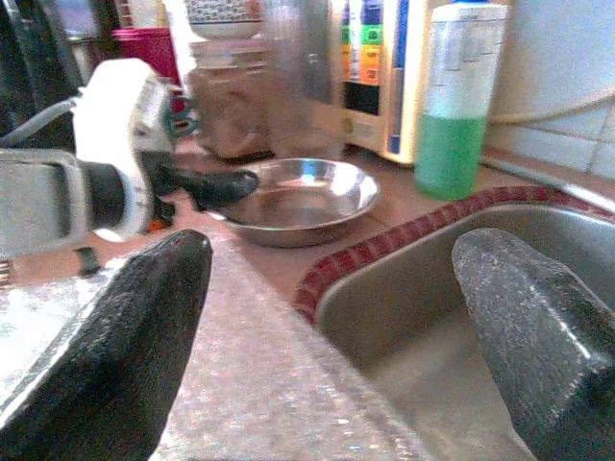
What's the camera depth reading for the bowl near (303, 198)? No need to be exact. Answer: It's about 392 millimeters away.
depth of the surface at (126, 84)
No need to be exact. Answer: Looks like 250 millimeters.
How far away from the viewer does the surface at (435, 114) sit? No need to be exact. Answer: The surface at (435, 114) sits about 353 millimeters away.
what depth is the surface at (362, 202) at
No need to be exact. Answer: Around 339 millimeters.
how far away is the surface at (479, 279) from the camera in this shot
No need to be exact. Answer: The camera is 86 millimeters from the surface at (479, 279).
Is the surface at (483, 53) more remote from the camera than the surface at (164, 120)? Answer: yes
Camera distance of the surface at (367, 252)? No need to be exact. Answer: 320 millimeters from the camera.
I want to know how far the surface at (362, 202) is from the surface at (367, 252). No need to be exact. Answer: Just about 46 millimeters.
